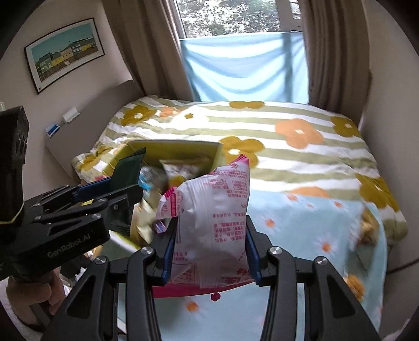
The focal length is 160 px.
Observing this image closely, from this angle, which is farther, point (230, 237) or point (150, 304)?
point (230, 237)

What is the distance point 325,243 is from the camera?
25.9 cm

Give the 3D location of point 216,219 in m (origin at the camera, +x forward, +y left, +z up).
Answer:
(0.091, -0.004, -0.023)

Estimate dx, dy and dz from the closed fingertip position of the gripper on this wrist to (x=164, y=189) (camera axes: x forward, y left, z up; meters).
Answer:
(0.287, 0.122, 0.012)

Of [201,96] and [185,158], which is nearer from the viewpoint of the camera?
[185,158]

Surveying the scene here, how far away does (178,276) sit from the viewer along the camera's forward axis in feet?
0.290

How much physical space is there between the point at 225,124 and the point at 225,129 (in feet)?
0.195

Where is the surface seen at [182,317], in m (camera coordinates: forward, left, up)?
(0.225, 0.053, -0.267)

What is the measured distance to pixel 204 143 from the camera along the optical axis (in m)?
0.342

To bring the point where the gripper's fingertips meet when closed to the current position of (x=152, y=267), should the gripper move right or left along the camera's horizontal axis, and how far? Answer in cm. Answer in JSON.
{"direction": "left", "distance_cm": 2.9}

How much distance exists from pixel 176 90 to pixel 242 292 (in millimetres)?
1652

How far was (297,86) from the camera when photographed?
1.083 meters

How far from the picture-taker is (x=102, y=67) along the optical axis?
0.985 metres

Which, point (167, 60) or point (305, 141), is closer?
point (305, 141)

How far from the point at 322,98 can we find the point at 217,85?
96.1cm

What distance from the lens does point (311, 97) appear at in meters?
0.957

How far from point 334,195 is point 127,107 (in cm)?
159.6

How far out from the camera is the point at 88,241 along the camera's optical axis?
0.237ft

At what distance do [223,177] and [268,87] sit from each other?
1.463 metres

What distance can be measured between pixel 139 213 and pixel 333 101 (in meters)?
1.454

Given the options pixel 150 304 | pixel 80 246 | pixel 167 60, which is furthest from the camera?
pixel 167 60

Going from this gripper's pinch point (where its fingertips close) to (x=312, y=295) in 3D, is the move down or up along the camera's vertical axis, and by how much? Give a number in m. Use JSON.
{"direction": "down", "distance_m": 0.018}

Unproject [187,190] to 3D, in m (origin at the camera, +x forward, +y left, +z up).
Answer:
(0.095, 0.013, -0.006)

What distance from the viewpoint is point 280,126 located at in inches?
33.23

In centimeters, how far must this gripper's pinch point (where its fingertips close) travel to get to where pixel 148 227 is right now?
19.5

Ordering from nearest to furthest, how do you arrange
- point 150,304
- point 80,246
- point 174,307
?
point 150,304 < point 80,246 < point 174,307

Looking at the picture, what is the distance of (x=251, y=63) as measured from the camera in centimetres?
108.2
